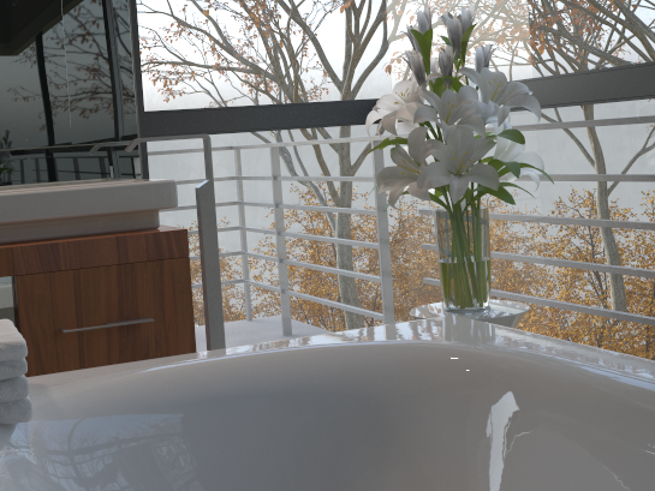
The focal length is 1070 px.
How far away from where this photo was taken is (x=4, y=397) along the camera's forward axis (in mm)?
1818

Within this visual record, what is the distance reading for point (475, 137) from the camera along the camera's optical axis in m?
2.87

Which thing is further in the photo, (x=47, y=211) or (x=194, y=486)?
(x=47, y=211)

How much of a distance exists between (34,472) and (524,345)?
3.20 ft

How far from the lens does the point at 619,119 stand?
658cm

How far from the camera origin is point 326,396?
2.20 m

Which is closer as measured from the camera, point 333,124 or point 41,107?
point 41,107

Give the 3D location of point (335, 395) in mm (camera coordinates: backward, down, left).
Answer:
(-2206, 305, -16)

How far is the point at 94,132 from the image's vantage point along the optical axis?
348 cm

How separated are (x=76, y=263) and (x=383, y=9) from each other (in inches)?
869

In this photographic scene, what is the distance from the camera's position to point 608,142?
4.80 metres

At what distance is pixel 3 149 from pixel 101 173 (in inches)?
13.0

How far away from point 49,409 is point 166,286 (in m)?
1.19

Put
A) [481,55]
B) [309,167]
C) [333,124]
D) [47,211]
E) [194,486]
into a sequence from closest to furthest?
[194,486]
[481,55]
[47,211]
[333,124]
[309,167]

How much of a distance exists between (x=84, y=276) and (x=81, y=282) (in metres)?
0.02

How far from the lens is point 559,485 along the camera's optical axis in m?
1.88

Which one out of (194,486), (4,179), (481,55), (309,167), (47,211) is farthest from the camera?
(309,167)

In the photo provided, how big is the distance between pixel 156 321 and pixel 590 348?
1443 mm

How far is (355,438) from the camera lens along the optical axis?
7.17 ft

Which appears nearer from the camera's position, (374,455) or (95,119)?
(374,455)

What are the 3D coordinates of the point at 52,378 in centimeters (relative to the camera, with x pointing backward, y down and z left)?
(-213, 27, 55)

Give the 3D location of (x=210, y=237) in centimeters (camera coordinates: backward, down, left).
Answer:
(-338, -3, 37)

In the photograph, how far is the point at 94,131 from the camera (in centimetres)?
348
